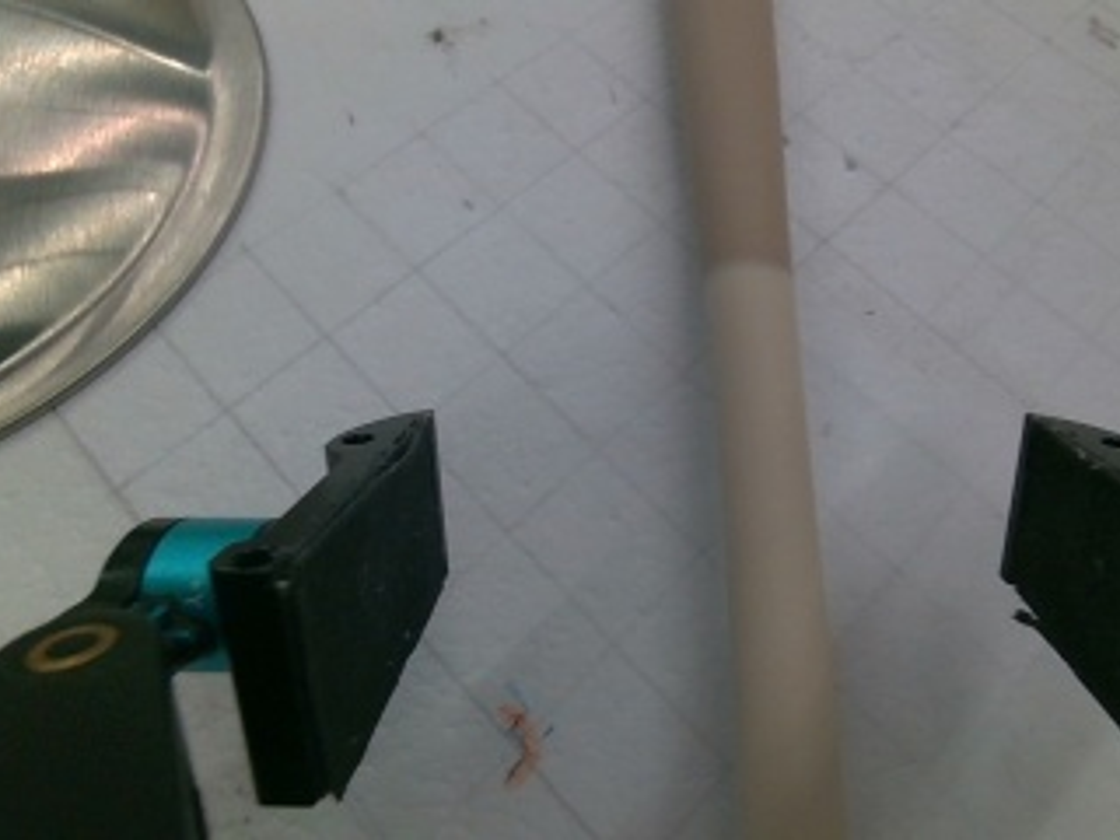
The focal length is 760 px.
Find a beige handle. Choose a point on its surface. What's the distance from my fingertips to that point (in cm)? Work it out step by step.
Where the fingertips would meet: at (716, 470), depth: about 11.4 cm
Beige handle: at (792, 754), depth: about 10.6 cm
Forward = object depth - fingertip depth = 10.6 - 11.4 = -0.8 cm
Right of the fingertips: about 1.0 cm
Down from the fingertips: about 3.9 cm
Straight-line distance = sqrt(forward^2 + right^2 + down^2) = sqrt((-0.8)^2 + 1.0^2 + 3.9^2) = 4.1 cm
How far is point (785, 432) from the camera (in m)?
0.126
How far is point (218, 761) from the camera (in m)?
0.101
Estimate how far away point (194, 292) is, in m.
0.132
